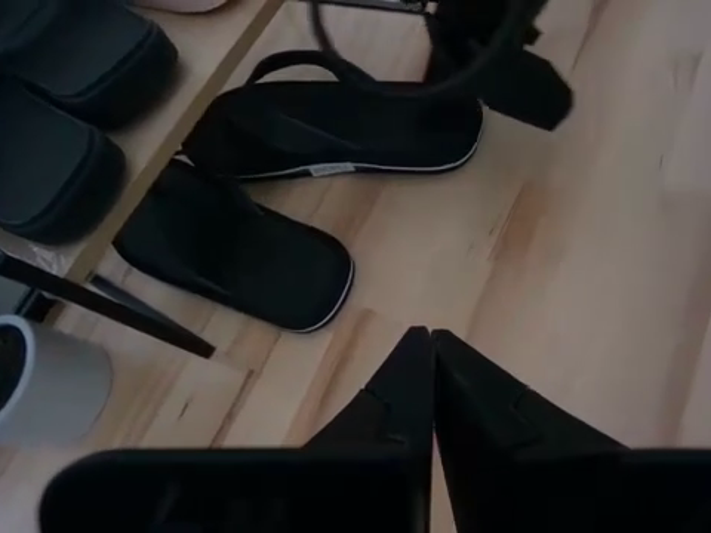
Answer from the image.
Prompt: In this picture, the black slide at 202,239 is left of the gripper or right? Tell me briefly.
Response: Easy: left.

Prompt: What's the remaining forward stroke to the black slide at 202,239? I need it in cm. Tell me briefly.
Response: Approximately 29.7 cm.

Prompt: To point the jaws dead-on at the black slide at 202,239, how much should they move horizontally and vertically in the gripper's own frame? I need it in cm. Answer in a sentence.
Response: It's 16.8 cm to the left and 5.9 cm down in the gripper's frame.

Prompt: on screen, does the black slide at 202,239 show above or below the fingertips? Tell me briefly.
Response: In the photo, the black slide at 202,239 is above the fingertips.

